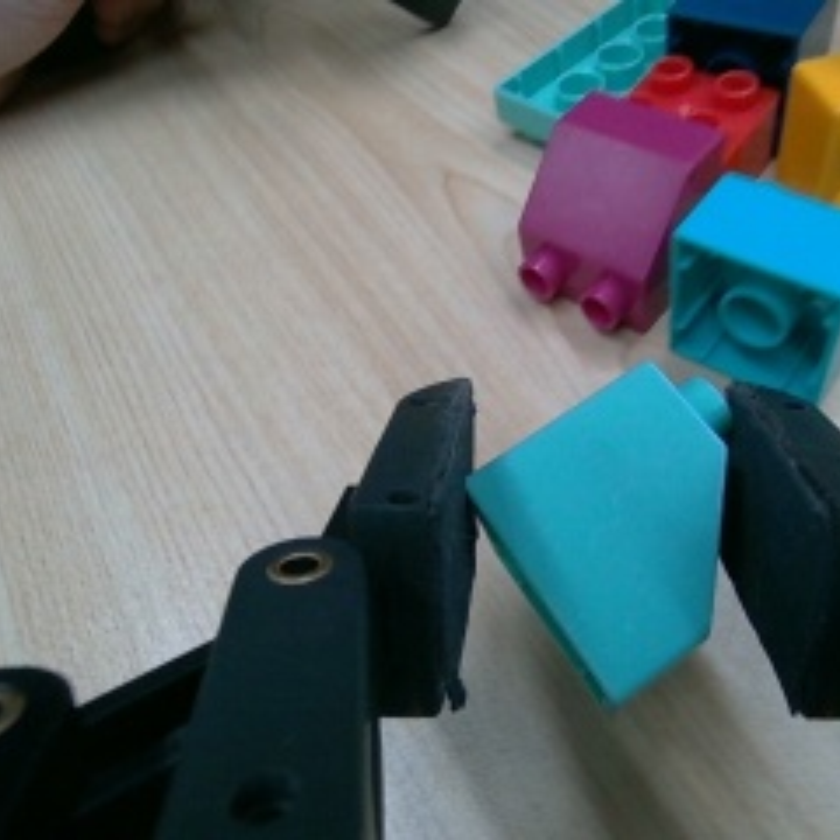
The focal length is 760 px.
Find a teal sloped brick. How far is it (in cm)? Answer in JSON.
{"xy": [610, 516], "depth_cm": 9.1}
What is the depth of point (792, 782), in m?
0.108
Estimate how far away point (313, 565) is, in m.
0.071
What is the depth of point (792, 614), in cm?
7.8
